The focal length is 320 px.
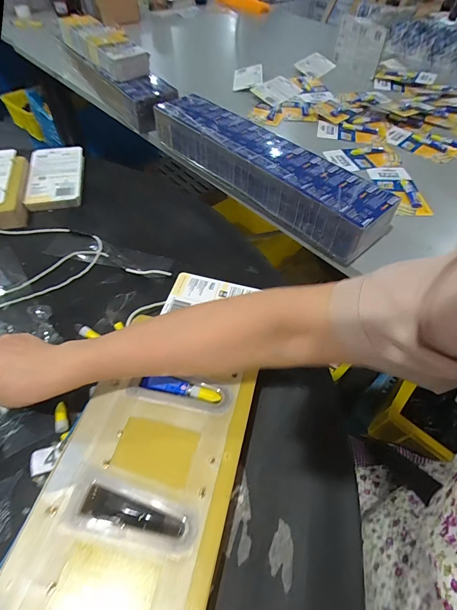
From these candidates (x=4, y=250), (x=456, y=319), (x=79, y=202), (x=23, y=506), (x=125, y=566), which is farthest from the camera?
(x=79, y=202)

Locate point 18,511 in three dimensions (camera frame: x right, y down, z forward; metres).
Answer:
(-0.204, 0.200, 0.313)

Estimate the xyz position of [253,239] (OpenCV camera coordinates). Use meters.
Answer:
(0.074, -0.195, 0.960)

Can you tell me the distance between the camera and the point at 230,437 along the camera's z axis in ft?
1.054

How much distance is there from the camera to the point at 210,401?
0.343m

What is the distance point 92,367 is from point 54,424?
0.113m

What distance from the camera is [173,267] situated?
0.506 m

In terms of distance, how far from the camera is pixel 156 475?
0.301 m

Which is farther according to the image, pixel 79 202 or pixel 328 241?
pixel 79 202

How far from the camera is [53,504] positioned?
0.926 feet

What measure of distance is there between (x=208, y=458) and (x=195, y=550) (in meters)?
0.071

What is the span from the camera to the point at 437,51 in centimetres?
121.8

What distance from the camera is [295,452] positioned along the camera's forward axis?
34.7cm

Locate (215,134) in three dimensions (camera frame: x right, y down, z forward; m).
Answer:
(-0.026, -0.338, 0.639)

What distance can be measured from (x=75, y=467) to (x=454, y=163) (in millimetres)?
982

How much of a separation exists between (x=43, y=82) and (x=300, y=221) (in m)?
1.391

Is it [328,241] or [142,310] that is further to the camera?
[328,241]

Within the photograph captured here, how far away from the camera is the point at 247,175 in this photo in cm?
59.7

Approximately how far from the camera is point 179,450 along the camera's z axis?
1.031ft

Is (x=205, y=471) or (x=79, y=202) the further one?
(x=79, y=202)

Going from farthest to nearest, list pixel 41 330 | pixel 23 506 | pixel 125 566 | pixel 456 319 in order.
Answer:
pixel 41 330 > pixel 23 506 > pixel 125 566 > pixel 456 319

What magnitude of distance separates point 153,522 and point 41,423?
172 mm

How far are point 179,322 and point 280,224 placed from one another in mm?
378
